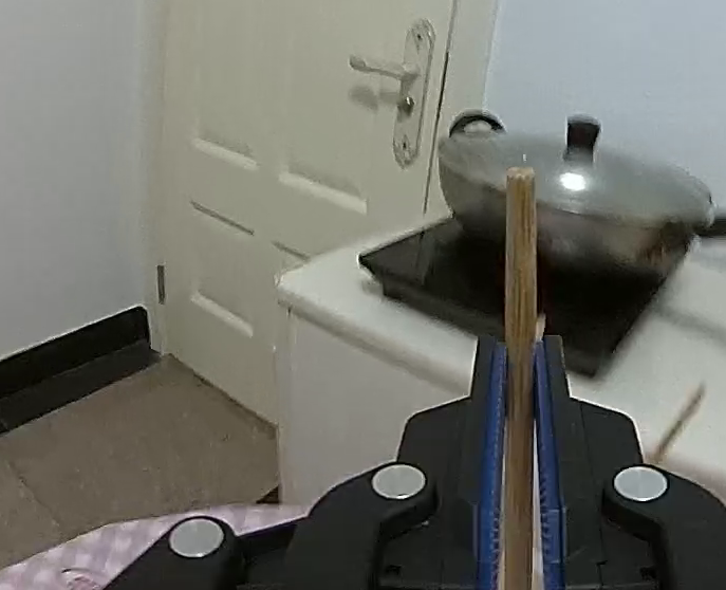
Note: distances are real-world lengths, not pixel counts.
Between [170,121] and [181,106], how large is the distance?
61 millimetres

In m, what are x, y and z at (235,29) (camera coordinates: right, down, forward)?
(-0.296, -0.553, 1.315)

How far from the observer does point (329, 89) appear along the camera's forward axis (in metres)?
1.20

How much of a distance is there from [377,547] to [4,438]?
1.69 m

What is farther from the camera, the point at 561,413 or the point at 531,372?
the point at 531,372

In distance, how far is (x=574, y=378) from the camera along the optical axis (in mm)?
572

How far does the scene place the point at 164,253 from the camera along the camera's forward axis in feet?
5.66

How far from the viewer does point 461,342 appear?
61.9 cm

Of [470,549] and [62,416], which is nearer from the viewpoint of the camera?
[470,549]

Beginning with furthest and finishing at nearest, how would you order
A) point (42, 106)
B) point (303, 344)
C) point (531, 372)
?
point (42, 106) → point (303, 344) → point (531, 372)

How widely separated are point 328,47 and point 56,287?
98.8cm

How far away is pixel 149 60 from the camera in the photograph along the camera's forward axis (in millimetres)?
1529

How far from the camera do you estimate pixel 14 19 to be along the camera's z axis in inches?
48.87

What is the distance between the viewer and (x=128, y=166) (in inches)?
65.34

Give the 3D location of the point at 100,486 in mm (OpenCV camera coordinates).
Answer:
(-612, 444, 1368)

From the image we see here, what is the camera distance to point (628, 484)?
0.08 m

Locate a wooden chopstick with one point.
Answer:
(517, 270)

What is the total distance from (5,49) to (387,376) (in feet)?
4.01
